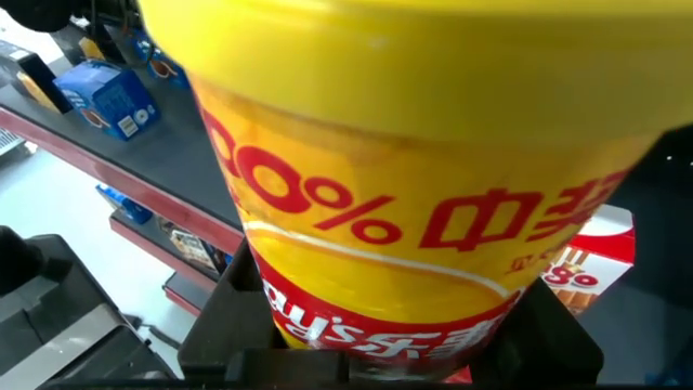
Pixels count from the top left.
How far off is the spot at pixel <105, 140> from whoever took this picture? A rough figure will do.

62 cm

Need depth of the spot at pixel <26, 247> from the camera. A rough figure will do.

52 cm

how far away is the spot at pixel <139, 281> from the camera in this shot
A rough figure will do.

157 cm

